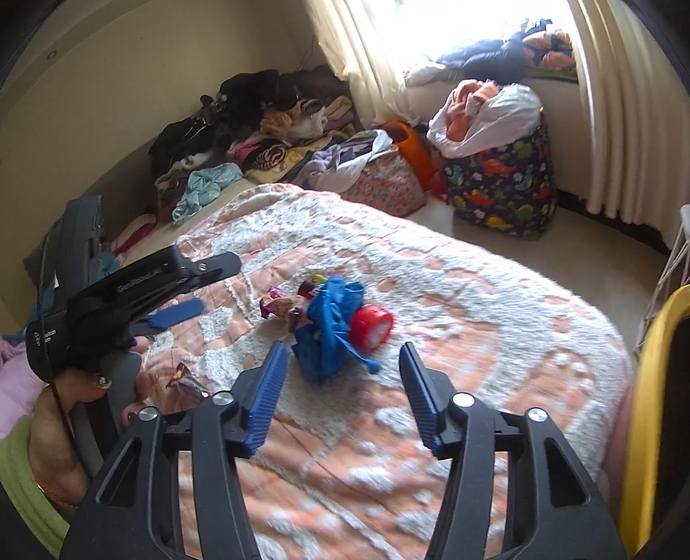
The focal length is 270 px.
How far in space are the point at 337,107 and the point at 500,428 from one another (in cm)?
174.2

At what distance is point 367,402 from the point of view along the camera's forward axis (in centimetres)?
16.2

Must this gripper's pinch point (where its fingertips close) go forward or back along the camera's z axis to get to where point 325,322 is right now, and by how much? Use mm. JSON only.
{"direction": "forward", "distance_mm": 42}

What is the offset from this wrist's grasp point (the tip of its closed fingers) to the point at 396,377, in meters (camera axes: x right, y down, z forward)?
(0.034, 0.027, 0.038)

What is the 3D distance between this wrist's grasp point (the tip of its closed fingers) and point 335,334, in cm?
4.3

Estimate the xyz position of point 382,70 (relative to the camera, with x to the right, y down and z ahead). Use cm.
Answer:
(21.4, -118.0, 111.0)

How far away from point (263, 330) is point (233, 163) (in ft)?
4.291

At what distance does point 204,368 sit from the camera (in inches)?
8.50

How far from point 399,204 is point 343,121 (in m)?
0.718

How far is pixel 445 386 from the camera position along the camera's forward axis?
0.280 ft

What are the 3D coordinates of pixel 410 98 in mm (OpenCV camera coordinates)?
(396, -1103, 1260)

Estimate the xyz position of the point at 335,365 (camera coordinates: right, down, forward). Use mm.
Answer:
(-5, 55, 171)

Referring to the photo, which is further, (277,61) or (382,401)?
(277,61)

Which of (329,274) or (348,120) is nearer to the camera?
(329,274)

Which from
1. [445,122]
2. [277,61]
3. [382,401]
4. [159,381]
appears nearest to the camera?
[382,401]

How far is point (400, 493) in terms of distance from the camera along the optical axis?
109 mm

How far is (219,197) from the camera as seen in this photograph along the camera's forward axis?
1.036 metres

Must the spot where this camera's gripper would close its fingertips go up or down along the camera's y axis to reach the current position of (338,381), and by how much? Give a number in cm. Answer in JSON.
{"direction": "down", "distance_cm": 3.4}

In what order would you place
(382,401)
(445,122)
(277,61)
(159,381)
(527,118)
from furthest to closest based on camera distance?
1. (277,61)
2. (445,122)
3. (527,118)
4. (159,381)
5. (382,401)

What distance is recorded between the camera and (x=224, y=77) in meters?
1.550

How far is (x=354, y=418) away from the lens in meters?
0.155

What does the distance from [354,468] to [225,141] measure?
5.375ft

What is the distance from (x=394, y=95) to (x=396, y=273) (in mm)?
1459

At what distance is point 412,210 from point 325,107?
33.13 inches

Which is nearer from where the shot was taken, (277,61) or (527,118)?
(527,118)

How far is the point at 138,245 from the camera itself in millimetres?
1154

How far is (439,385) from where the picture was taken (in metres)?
0.086
